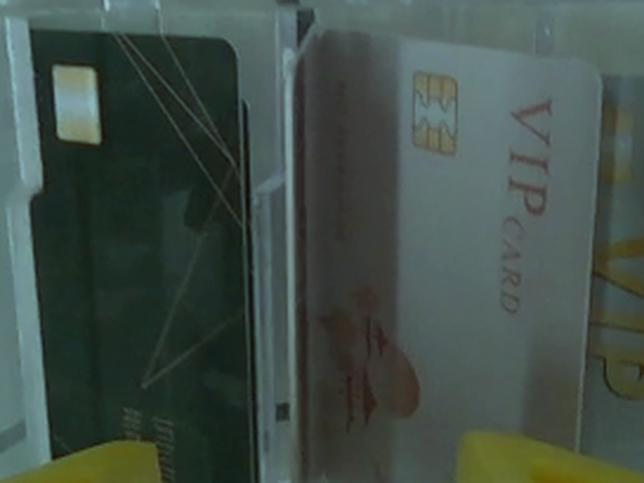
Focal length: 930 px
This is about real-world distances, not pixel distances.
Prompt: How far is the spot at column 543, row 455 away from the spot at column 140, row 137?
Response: ~2.7 in.

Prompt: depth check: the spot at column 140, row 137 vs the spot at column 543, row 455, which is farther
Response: The spot at column 140, row 137.

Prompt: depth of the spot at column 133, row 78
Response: ~4.9 in.

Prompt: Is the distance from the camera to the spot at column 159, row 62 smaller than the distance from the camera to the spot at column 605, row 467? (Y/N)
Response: N.

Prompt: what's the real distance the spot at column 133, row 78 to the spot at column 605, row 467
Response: ~3.0 in.

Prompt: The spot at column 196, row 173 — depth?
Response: ~4.9 in.

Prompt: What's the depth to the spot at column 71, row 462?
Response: ~3.4 in.

